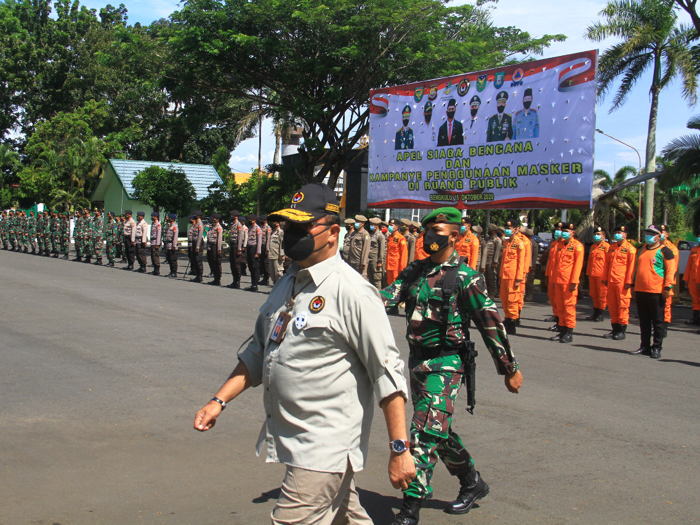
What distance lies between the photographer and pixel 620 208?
2668 centimetres

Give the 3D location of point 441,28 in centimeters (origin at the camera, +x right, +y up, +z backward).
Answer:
(339, 865, -2440)

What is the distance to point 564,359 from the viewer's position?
9108mm

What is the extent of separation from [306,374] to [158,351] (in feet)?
20.4

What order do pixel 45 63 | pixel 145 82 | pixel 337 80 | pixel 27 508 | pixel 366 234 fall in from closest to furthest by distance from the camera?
1. pixel 27 508
2. pixel 366 234
3. pixel 337 80
4. pixel 145 82
5. pixel 45 63

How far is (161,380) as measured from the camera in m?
6.90

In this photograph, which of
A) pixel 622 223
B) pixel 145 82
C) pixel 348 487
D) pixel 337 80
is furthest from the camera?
pixel 145 82

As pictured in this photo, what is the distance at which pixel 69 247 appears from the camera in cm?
3579

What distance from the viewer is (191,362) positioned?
7.77 m

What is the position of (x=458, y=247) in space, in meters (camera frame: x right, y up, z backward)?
(2.27, 0.32, -13.82)

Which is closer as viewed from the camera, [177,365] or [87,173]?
[177,365]

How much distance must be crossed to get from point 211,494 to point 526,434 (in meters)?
2.73

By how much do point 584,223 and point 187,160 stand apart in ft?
97.3

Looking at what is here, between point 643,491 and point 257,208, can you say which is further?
point 257,208

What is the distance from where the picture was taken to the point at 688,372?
28.2 ft

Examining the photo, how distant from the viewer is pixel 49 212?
36171mm

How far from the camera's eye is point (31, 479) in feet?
14.0

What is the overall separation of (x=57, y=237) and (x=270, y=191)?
932 cm

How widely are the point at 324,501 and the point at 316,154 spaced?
82.9ft

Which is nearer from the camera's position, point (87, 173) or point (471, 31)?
point (471, 31)

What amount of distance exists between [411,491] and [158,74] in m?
26.2

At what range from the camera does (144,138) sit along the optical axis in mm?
45285

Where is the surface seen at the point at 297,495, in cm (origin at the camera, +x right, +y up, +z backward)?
(-20, -90, -254)
